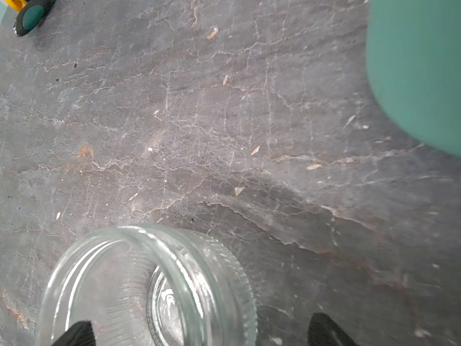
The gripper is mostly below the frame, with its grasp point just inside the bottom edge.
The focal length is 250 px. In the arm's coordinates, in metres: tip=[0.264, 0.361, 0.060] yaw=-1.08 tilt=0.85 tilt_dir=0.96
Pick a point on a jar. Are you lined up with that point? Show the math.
Jar: pixel (157, 285)
Spot straight below the gripper: (236, 321)
Gap right in the image ≈ -0.052 m
Gap up in the image ≈ 0.017 m
Image right, in the arm's axes = (cos(yaw), sin(yaw)) = (cos(-1.08), sin(-1.08)) = (0.471, -0.882)
Image up, in the arm's axes = (-sin(yaw), cos(yaw)) = (0.882, 0.471)
Move = gap right × image right + gap up × image up = -0.052 × (0.471, -0.882) + 0.017 × (0.882, 0.471) = (-0.009, 0.054) m
Target = tip + move = (0.264, 0.361) + (-0.009, 0.054) = (0.255, 0.415) m
Length of the move = √((-0.009)² + 0.054²) = 0.055 m
Lined up (within 0.02 m)? 0.055 ≥ 0.02, so no
